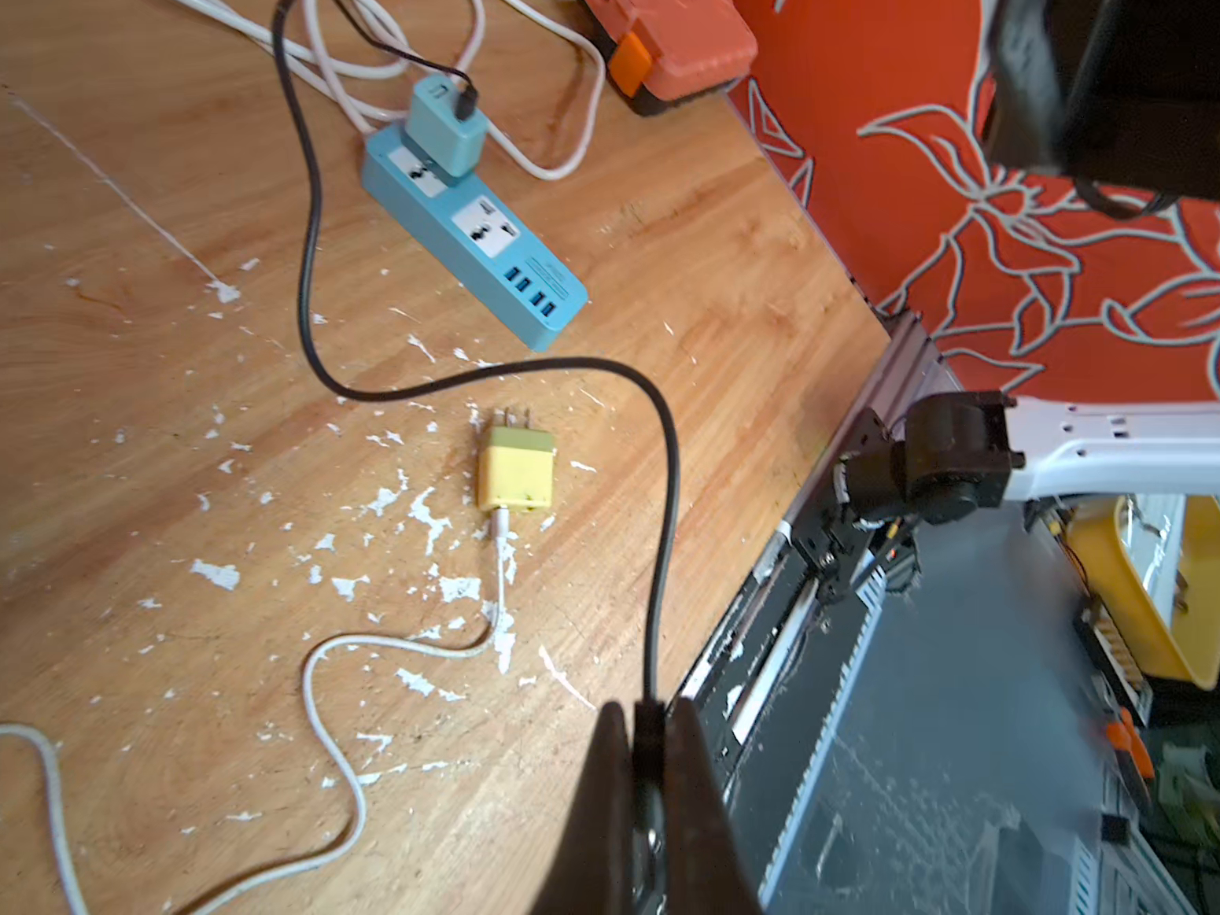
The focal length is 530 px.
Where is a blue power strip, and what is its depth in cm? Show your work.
Position in the image: (456, 218)
Edge pixels: (440, 261), (499, 200)
Span in the image = √((499 - 440)² + (261 - 200)²) = 85 px
Actual span ≈ 5.5 cm
Distance = focal length × actual span / span in the image = 530 × 5.5 / 85 = 34.3 cm
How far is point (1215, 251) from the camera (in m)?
0.511
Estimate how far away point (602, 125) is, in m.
0.488
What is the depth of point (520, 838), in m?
0.281
